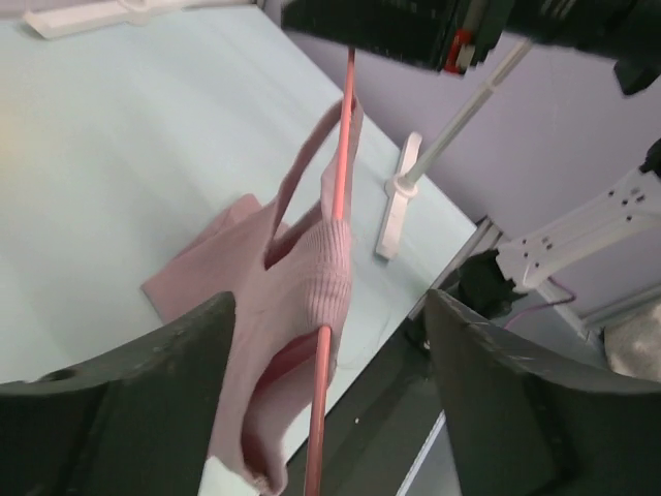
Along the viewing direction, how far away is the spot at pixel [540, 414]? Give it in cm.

It's 6.8 cm away.

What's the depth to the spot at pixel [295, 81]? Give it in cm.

I'd estimate 82.3 cm.

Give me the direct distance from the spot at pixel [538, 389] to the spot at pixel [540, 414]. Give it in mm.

Around 4 mm, point to point.

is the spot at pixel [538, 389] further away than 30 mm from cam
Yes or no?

Yes.

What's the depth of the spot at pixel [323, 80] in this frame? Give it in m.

The camera is 0.875 m from the spot at pixel [323, 80].

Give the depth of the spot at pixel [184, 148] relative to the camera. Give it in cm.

The spot at pixel [184, 148] sits about 59.5 cm away.

